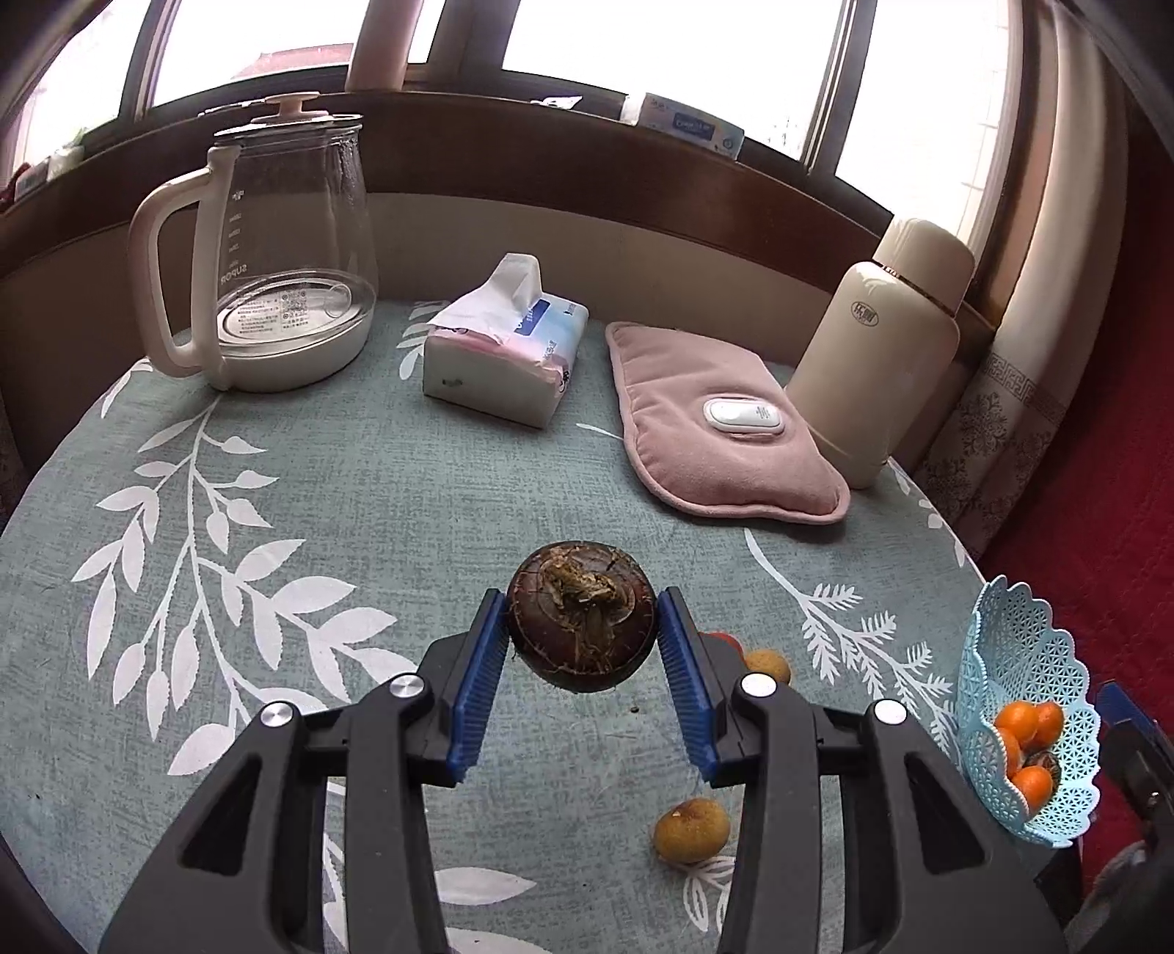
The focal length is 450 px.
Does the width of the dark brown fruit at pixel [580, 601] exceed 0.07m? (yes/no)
no
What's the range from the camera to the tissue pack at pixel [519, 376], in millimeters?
278mm
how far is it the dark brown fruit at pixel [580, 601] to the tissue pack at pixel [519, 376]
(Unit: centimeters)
19.9cm
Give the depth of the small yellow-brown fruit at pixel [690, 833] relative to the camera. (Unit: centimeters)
11.9cm
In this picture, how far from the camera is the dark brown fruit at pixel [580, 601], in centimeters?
10.8cm
